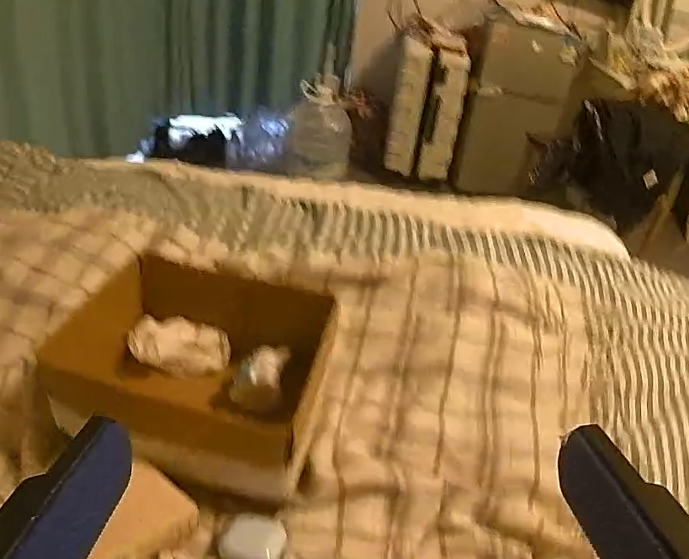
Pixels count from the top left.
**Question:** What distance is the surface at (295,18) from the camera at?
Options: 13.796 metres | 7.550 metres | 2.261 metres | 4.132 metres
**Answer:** 2.261 metres

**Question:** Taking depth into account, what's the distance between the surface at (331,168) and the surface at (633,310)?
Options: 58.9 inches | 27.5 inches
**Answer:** 58.9 inches

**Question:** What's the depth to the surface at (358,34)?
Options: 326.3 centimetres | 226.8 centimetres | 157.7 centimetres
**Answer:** 226.8 centimetres

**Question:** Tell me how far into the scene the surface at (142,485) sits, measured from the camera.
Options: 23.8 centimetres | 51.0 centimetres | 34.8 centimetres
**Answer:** 34.8 centimetres

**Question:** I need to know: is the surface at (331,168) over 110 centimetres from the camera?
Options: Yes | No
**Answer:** Yes

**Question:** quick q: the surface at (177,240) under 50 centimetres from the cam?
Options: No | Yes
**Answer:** No

